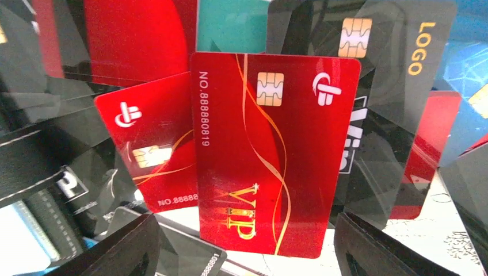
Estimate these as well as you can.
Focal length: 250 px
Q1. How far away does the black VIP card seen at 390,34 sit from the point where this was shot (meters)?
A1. Roughly 0.08 m from the viewpoint.

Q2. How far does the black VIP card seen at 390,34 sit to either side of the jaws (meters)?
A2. It's 0.04 m right.

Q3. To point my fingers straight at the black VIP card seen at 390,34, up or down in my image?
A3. Camera frame says up.

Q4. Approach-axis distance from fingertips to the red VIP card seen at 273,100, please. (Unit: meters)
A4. About 0.01 m.

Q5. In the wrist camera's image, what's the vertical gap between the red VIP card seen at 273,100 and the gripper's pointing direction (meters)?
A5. 0.05 m up in the wrist view.

